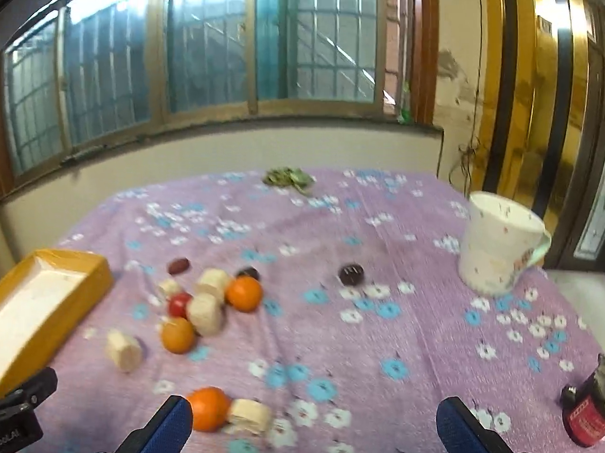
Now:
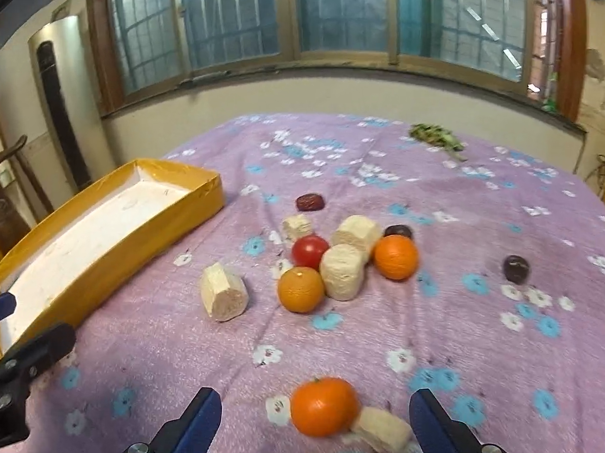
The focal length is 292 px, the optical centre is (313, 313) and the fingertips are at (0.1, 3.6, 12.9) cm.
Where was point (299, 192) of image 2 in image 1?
[169, 259]
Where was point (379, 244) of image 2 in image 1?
[230, 288]
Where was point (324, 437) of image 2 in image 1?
[213, 432]
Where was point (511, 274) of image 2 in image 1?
[348, 280]
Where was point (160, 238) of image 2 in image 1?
[69, 318]
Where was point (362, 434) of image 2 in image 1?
[240, 423]
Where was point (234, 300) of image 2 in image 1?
[133, 354]
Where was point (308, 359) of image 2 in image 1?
[192, 382]
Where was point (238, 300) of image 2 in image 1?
[136, 354]
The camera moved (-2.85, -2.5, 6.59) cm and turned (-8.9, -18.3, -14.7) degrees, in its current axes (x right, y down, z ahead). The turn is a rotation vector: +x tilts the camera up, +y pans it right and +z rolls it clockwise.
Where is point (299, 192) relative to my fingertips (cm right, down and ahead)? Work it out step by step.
Match in image 1: (169, 259)
Lens distortion: too large to triangulate
Estimated depth: about 31.6 cm
Right of the camera: about -1.5 cm
Down from the camera: about -14.0 cm
From the fingertips = (right, down, depth) - fingertips = (-1.5, -14.0, 31.6) - (0.1, 3.6, 12.9) = (-1.6, -17.6, 18.7) cm
If I closed now, would that point be between the fingertips? no
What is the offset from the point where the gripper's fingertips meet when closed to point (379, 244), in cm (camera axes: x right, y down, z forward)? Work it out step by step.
Match in image 1: (230, 288)
Lens distortion: too large to triangulate
Estimated depth: about 21.0 cm
Right of the camera: about 5.0 cm
Down from the camera: about -5.1 cm
From the fingertips = (right, down, depth) - fingertips = (5.0, -5.1, 21.0) - (0.1, 3.6, 12.9) = (4.9, -8.7, 8.1) cm
If I closed now, would that point be between the fingertips? no
